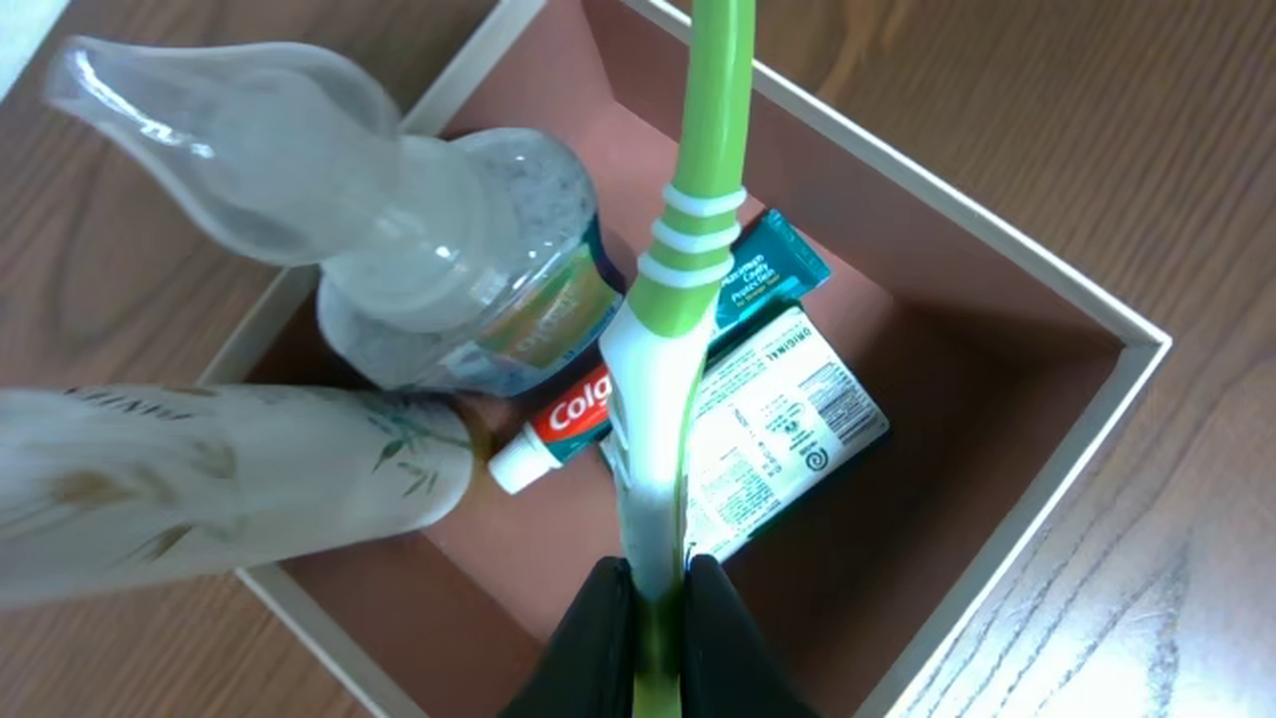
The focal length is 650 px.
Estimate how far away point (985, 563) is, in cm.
14.9
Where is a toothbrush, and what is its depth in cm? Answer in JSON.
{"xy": [652, 342], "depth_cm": 6.5}
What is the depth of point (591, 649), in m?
0.069
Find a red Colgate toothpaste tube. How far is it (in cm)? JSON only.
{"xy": [782, 270], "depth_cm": 23.4}
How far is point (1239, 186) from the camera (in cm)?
23.4
